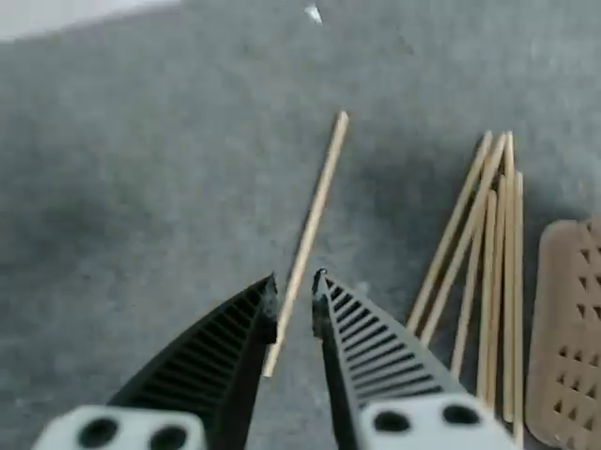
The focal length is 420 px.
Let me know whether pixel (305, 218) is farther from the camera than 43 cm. No
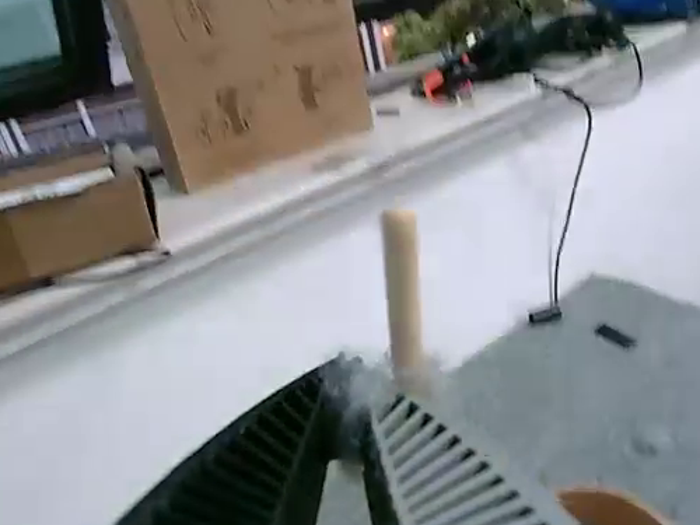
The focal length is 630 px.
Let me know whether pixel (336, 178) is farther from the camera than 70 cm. No
